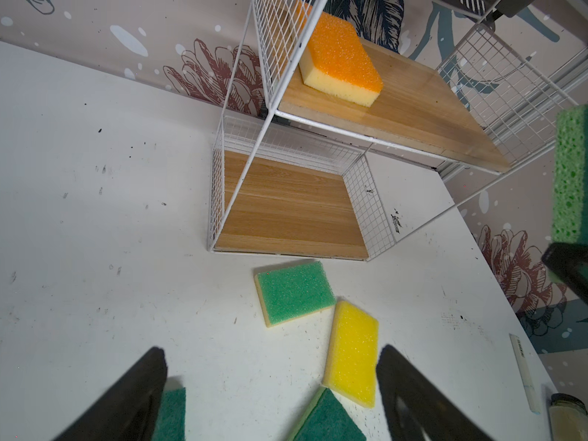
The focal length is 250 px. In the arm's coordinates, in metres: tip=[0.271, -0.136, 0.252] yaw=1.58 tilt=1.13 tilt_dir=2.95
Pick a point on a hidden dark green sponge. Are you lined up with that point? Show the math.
Hidden dark green sponge: pixel (172, 408)
Going straight down, the gripper lands at: (186, 389)
Gap right in the image ≈ -0.011 m
Gap up in the image ≈ -0.015 m
Image right, in the arm's axes = (cos(yaw), sin(yaw)) = (cos(1.58), sin(1.58)) = (-0.009, 1.000)
Image up, in the arm's axes = (-sin(yaw), cos(yaw)) = (-1.000, -0.009)
Move = gap right × image right + gap up × image up = -0.011 × (-0.009, 1.000) + (-0.015) × (-1.000, -0.009) = (0.015, -0.011) m
New position = tip + move = (0.271, -0.136) + (0.015, -0.011) = (0.286, -0.147) m
Distance to move = √(0.015² + (-0.011)²) = 0.019 m
Lined up (within 0.02 m)? 0.019 < 0.02, so yes
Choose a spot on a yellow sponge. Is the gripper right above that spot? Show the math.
Yellow sponge: pixel (351, 362)
Going straight down, the gripper lands at: (186, 389)
Gap right in the image ≈ 0.216 m
Gap up in the image ≈ 0.030 m
Image right, in the arm's axes = (cos(yaw), sin(yaw)) = (cos(1.58), sin(1.58)) = (-0.009, 1.000)
Image up, in the arm's axes = (-sin(yaw), cos(yaw)) = (-1.000, -0.009)
Move = gap right × image right + gap up × image up = 0.216 × (-0.009, 1.000) + 0.030 × (-1.000, -0.009) = (-0.032, 0.216) m
New position = tip + move = (0.271, -0.136) + (-0.032, 0.216) = (0.239, 0.080) m
Distance to move = √((-0.032)² + 0.216²) = 0.218 m
Lined up (within 0.02 m)? 0.218 ≥ 0.02, so no
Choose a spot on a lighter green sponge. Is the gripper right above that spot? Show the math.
Lighter green sponge: pixel (294, 293)
Going straight down, the gripper lands at: (186, 389)
Gap right in the image ≈ 0.135 m
Gap up in the image ≈ 0.112 m
Image right, in the arm's axes = (cos(yaw), sin(yaw)) = (cos(1.58), sin(1.58)) = (-0.009, 1.000)
Image up, in the arm's axes = (-sin(yaw), cos(yaw)) = (-1.000, -0.009)
Move = gap right × image right + gap up × image up = 0.135 × (-0.009, 1.000) + 0.112 × (-1.000, -0.009) = (-0.113, 0.134) m
New position = tip + move = (0.271, -0.136) + (-0.113, 0.134) = (0.158, -0.002) m
Distance to move = √((-0.113)² + 0.134²) = 0.175 m
Lined up (within 0.02 m)? 0.175 ≥ 0.02, so no
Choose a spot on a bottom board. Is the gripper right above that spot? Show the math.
Bottom board: pixel (292, 215)
Going straight down, the gripper lands at: (186, 389)
Gap right in the image ≈ 0.141 m
Gap up in the image ≈ 0.247 m
Image right, in the arm's axes = (cos(yaw), sin(yaw)) = (cos(1.58), sin(1.58)) = (-0.009, 1.000)
Image up, in the arm's axes = (-sin(yaw), cos(yaw)) = (-1.000, -0.009)
Move = gap right × image right + gap up × image up = 0.141 × (-0.009, 1.000) + 0.247 × (-1.000, -0.009) = (-0.248, 0.139) m
New position = tip + move = (0.271, -0.136) + (-0.248, 0.139) = (0.023, 0.003) m
Distance to move = √((-0.248)² + 0.139²) = 0.284 m
Lined up (within 0.02 m)? 0.284 ≥ 0.02, so no
